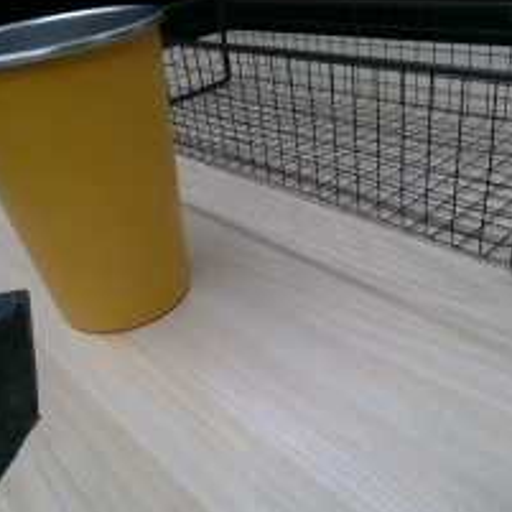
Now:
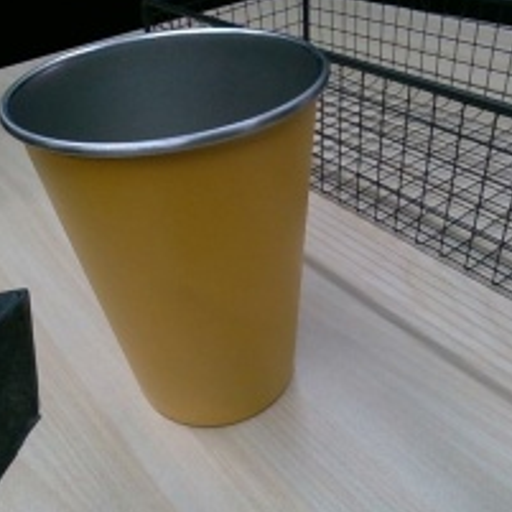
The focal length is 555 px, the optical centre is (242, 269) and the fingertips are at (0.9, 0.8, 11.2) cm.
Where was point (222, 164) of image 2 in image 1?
[85, 76]
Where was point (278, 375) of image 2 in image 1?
[171, 285]
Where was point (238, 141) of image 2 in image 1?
[93, 51]
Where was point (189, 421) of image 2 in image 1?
[96, 329]
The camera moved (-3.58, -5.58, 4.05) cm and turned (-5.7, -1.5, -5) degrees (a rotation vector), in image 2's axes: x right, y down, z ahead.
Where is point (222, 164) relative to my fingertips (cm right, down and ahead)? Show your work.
Same point in image 1: (85, 76)
Lens distortion: small
Without the rotation = (85, 76) rotated by (5.7, 1.5, 5) degrees = (115, 0)
Shift in y = 0 - 164 = -164 px
Pixels from centre = 0 - 269 = -269 px
Depth = (focal length * move down - pixels from centre * move ahead) / shift = (555 * (-5.58) - (-269) * 4.05) / (-164) = (-3096.9 - (-1089.45)) / (-164) = -2007.45 / (-164) = 12.2 cm
Right of the camera = (x - centre x) * depth / focal length = (222 - 242) * 12.2 / 555 = -0.4 cm
Down from the camera = (y - centre y) * depth / focal length = (164 - 269) * 12.2 / 555 = -2.3 cm
From the fingertips = (right, down, depth) - fingertips = (-0.4, -2.3, 12.2) - (0.9, 0.8, 11.2) = (-1.3, -3.1, 1.0) cm
If I closed now, would that point be between the fingertips? no
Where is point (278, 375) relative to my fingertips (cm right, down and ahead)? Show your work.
Same point in image 1: (171, 285)
Lens distortion: small
Without the rotation = (171, 285) rotated by (5.7, 1.5, 5) degrees = (187, 224)
Shift in y = 224 - 375 = -151 px
Pixels from centre = 224 - 269 = -45 px
Depth = (focal length * move down - pixels from centre * move ahead) / shift = (555 * (-5.58) - (-45) * 4.05) / (-151) = (-3096.9 - (-182.25)) / (-151) = -2914.65 / (-151) = 19.3 cm
Right of the camera = (x - centre x) * depth / focal length = (278 - 242) * 19.3 / 555 = 1.3 cm
Down from the camera = (y - centre y) * depth / focal length = (375 - 269) * 19.3 / 555 = 3.7 cm
From the fingertips = (right, down, depth) - fingertips = (1.3, 3.7, 19.3) - (0.9, 0.8, 11.2) = (0.4, 2.9, 8.1) cm
If I closed now, would that point be between the fingertips? no
